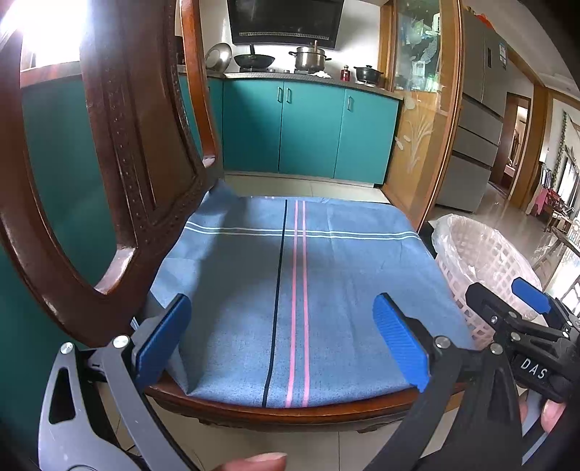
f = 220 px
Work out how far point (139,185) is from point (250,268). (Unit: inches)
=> 7.2 inches
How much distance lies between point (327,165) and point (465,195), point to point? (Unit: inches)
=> 51.2 inches
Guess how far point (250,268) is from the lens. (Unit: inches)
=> 12.0 inches
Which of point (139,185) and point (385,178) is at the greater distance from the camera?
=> Point (385,178)
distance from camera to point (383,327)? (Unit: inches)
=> 3.7 inches
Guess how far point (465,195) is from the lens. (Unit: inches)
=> 57.2 inches
